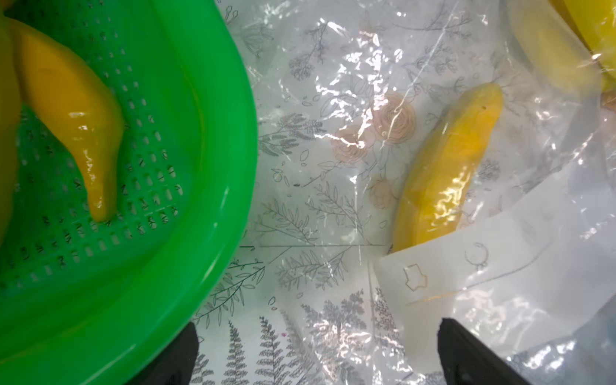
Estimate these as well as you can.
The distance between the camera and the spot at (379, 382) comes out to 154 mm.
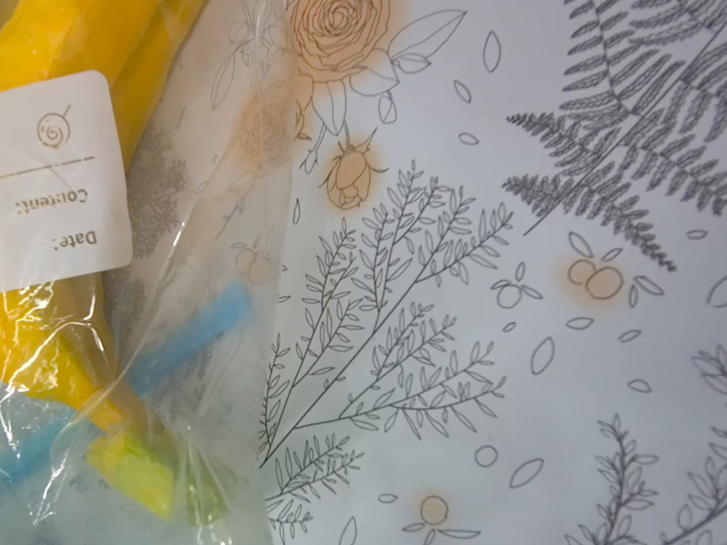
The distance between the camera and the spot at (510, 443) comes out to 156 mm.
